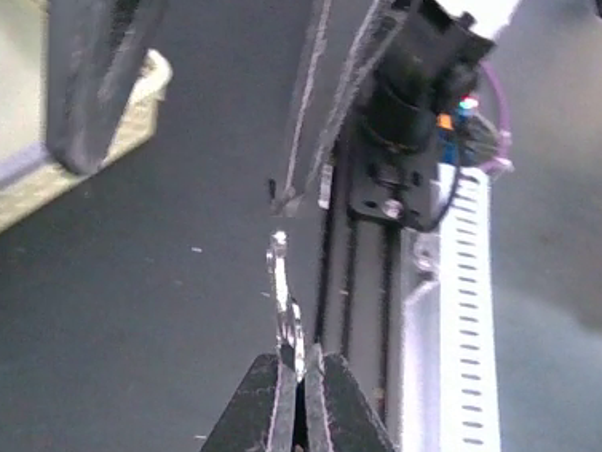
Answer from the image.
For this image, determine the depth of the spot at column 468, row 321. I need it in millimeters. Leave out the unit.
482
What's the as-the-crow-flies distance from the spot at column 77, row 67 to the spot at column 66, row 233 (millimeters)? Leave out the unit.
369
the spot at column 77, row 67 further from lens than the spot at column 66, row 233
No
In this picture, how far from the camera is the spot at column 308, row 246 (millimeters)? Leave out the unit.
488
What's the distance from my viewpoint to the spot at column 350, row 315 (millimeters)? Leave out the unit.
467
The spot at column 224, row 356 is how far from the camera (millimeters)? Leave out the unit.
433
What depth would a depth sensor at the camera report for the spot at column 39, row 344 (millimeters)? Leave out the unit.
412
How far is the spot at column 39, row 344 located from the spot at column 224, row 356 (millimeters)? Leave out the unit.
121
